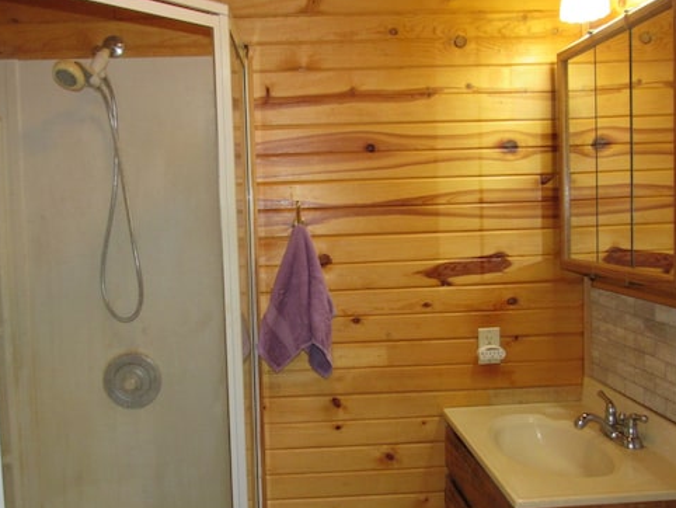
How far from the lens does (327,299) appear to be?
5.54 feet

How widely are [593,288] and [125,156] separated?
1.71 m

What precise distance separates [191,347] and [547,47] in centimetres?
164

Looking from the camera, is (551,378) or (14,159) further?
(551,378)

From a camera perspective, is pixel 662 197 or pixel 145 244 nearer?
pixel 662 197

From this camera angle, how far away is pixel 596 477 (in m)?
1.40

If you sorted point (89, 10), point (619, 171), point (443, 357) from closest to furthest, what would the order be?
point (89, 10), point (619, 171), point (443, 357)

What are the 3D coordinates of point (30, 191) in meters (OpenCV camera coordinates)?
(-0.92, -0.19, 1.43)

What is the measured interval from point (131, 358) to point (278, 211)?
2.45 ft

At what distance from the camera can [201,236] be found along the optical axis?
1.57 metres

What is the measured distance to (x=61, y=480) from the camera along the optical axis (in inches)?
63.7

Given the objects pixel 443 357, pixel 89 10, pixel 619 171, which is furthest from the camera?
pixel 443 357

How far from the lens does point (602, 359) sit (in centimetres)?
179

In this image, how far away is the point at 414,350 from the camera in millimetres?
1840

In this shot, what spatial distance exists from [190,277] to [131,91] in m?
0.64

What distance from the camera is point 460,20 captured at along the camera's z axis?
178 cm

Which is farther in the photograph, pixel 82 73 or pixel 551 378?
pixel 551 378

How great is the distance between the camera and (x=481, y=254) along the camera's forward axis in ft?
6.04

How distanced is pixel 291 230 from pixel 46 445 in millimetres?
1070

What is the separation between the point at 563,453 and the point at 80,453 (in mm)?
1641

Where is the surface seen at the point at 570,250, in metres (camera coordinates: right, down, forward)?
(0.79, -0.01, 1.75)

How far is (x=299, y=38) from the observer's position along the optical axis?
1.73 metres

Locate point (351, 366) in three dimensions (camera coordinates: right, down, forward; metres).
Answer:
(0.05, 0.42, 1.82)
